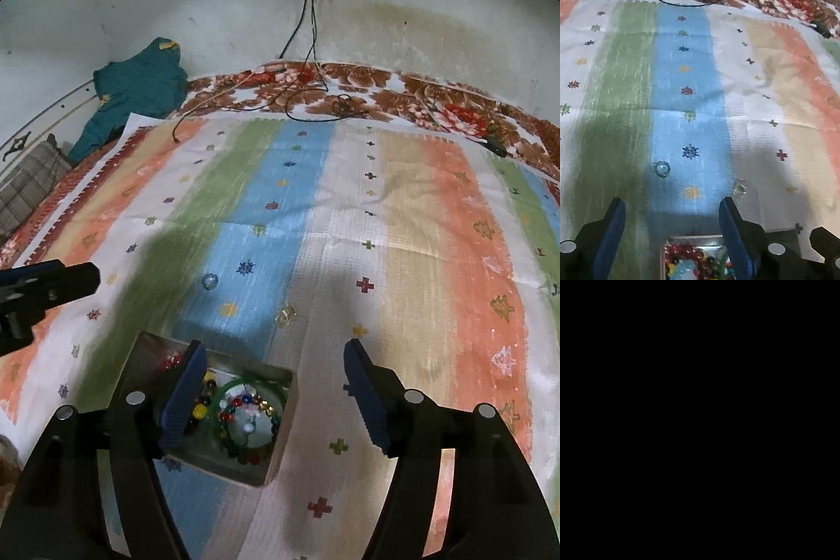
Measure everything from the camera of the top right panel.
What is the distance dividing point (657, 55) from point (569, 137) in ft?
0.736

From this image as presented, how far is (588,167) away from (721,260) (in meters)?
0.193

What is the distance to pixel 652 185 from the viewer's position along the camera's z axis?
27.6 centimetres

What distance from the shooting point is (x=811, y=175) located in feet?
1.106

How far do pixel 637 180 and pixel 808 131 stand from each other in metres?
0.299

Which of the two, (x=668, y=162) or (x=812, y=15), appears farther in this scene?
(x=812, y=15)

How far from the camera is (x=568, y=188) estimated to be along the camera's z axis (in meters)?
0.243

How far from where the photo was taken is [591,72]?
35.5cm

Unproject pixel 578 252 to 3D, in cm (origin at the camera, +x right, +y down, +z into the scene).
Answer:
(-4.4, 4.2, 7.1)

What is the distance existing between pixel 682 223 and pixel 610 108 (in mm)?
190

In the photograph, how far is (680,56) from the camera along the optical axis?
0.422 metres

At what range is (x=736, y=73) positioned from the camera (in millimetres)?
429

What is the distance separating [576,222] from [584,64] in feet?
0.899

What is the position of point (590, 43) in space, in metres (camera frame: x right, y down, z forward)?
(-0.208, -0.191, 0.395)

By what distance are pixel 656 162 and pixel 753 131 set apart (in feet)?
0.514

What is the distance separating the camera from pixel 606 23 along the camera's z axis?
438 millimetres

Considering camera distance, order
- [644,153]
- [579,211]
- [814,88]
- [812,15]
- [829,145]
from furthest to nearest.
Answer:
1. [812,15]
2. [814,88]
3. [829,145]
4. [644,153]
5. [579,211]

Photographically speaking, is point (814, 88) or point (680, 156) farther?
point (814, 88)

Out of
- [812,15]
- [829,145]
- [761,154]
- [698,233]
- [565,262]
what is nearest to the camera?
[565,262]

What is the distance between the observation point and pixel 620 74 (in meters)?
0.366

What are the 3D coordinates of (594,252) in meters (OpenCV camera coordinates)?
(-0.038, 0.042, 0.073)

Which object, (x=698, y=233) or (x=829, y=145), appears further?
(x=829, y=145)

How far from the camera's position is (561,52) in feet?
1.201
